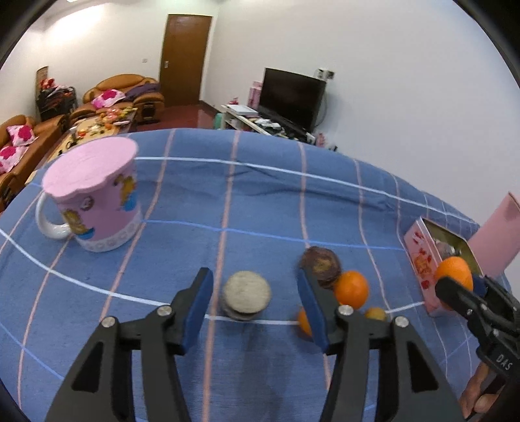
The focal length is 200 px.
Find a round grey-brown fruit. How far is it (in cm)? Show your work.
Location: (246, 295)
Opposite edges: (225, 283), (268, 302)
Apparent size = √((268 − 225)² + (302 − 283)²) = 47 px
Physical size ≈ 3.3 cm
Distance from the camera = focal length × physical size ÷ apparent size = 200 × 3.3 ÷ 47 = 14.0 cm
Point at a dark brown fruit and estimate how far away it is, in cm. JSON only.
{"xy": [320, 264], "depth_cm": 17.0}
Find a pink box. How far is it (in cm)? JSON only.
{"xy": [422, 259], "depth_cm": 20.6}
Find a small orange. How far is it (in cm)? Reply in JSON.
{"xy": [351, 288], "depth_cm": 15.0}
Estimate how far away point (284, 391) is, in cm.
10.2
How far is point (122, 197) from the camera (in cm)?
14.4
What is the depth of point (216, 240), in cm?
19.2
